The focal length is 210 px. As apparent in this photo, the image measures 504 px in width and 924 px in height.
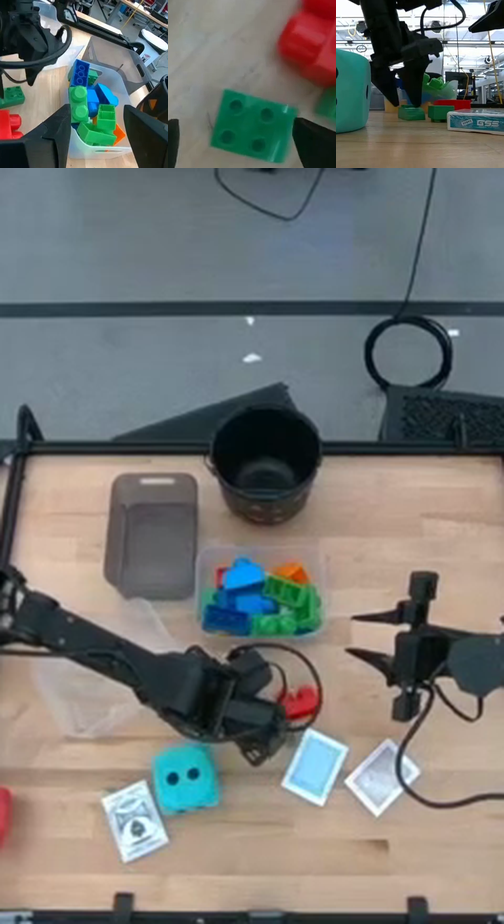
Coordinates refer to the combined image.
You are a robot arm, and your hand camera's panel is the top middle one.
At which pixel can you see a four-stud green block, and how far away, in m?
[253,125], 0.113 m

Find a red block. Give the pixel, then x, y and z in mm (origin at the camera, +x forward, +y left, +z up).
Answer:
(335,23), at (105, -37, 27)

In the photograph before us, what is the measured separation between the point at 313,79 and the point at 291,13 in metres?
0.042

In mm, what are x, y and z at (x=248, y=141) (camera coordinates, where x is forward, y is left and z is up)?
(112, 2, -30)

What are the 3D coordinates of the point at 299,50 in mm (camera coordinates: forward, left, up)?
(112, -23, 17)

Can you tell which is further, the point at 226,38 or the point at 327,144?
the point at 226,38

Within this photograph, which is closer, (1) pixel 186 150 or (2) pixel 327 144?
(2) pixel 327 144

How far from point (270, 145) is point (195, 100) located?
4.9cm

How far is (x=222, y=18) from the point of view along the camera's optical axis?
4.97 inches

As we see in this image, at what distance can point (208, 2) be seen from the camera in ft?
0.410

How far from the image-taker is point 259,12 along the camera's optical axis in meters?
0.131

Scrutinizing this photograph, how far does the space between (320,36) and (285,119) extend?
44mm

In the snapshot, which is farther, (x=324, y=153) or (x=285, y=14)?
(x=285, y=14)

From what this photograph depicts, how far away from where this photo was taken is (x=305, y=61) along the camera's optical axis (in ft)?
0.377

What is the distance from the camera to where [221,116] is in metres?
0.111

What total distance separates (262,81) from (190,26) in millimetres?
54

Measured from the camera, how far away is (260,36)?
0.427 feet

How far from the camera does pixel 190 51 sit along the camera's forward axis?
0.122 metres

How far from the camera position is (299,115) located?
133 millimetres
